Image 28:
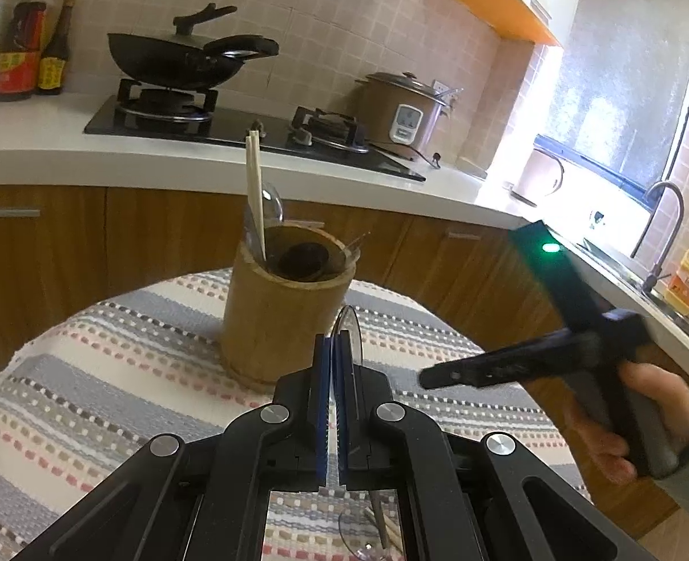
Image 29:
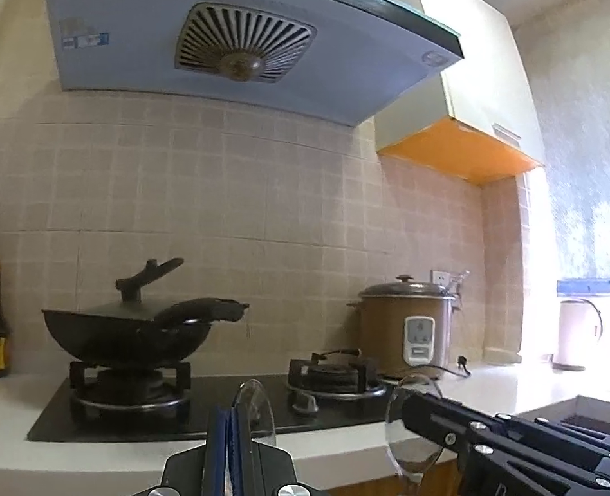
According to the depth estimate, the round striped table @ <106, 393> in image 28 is 23 cm from the camera.
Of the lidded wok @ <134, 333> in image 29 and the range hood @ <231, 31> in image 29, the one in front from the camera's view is the lidded wok.
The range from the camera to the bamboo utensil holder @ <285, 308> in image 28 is 25 cm.
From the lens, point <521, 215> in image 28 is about 98 cm away.
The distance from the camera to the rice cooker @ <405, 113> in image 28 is 96 cm.
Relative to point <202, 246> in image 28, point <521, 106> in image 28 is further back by 74 cm.
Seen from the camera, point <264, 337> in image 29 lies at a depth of 104 cm.
